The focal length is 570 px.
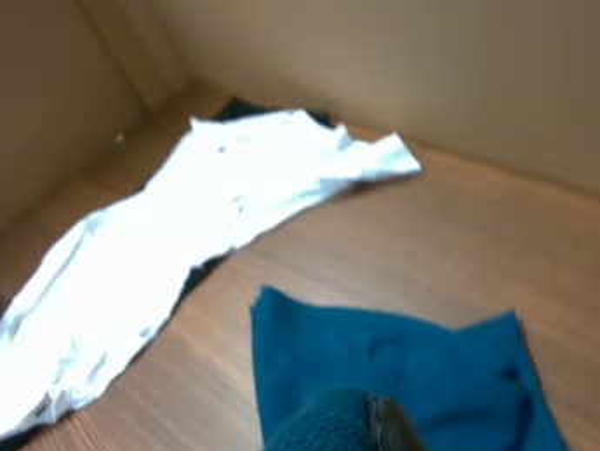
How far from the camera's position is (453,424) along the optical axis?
1.561 ft

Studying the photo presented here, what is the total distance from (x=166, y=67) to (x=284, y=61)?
1.085 ft

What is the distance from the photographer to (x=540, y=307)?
0.516 m

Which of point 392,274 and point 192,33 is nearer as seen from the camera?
point 392,274

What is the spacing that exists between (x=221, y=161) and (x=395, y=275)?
14.52 inches

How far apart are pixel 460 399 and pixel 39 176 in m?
0.783

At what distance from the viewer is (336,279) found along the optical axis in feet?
2.083

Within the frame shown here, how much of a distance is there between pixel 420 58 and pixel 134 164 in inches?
21.13

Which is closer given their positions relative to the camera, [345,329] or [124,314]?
[345,329]

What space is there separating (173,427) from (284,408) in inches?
4.89

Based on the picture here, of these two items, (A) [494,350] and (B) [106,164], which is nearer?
(A) [494,350]

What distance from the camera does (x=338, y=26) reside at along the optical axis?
666 millimetres

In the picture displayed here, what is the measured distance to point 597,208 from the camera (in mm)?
564

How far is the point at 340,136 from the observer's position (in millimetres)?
779

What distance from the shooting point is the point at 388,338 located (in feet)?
1.822

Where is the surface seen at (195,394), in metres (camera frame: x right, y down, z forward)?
(-0.105, 0.175, 0.605)

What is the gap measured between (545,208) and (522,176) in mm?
56

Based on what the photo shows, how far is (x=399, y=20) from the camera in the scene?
0.580 metres

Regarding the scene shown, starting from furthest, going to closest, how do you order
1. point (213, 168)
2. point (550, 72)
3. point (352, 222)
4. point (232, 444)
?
point (213, 168), point (352, 222), point (232, 444), point (550, 72)

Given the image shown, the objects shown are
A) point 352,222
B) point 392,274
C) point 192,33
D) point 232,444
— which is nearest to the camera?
point 232,444

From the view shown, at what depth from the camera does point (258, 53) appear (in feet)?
2.820

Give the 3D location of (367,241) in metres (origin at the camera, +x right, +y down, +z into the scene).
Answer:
(0.081, 0.018, 0.656)

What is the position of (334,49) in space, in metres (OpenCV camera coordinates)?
(0.046, -0.222, 0.708)
